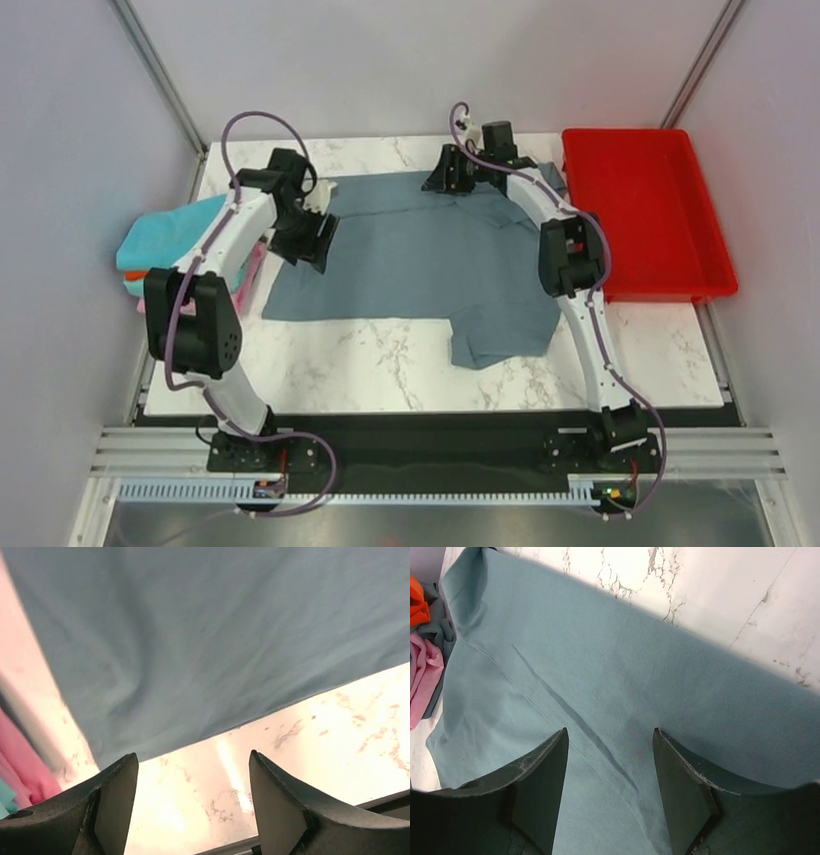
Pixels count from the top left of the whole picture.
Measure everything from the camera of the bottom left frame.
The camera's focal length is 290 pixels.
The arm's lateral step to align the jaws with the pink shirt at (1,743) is 14.8 centimetres left.
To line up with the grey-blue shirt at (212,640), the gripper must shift right.
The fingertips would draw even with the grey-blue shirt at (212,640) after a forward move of 10.6 centimetres.
